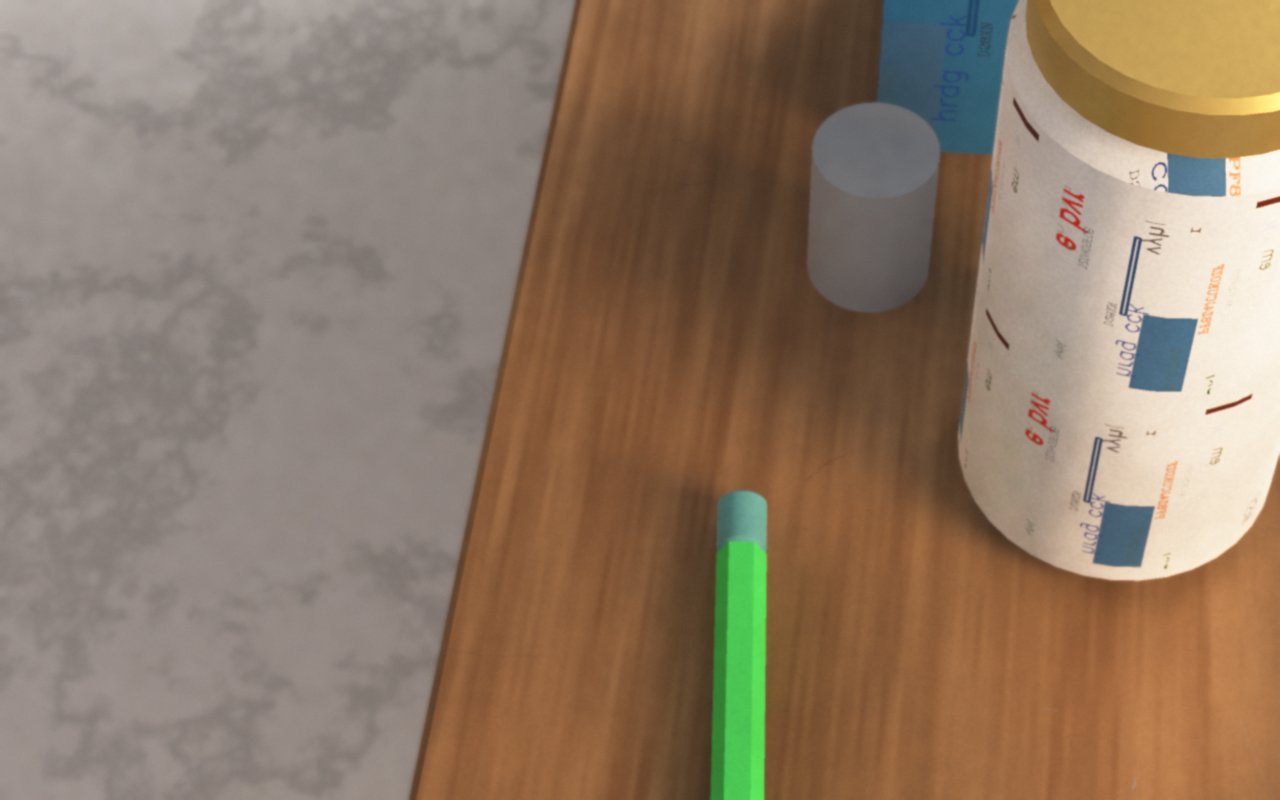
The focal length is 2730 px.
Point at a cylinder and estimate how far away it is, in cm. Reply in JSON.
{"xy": [872, 206], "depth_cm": 59.6}
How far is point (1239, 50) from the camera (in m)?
0.468
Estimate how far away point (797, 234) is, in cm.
64.0
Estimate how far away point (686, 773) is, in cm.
55.6
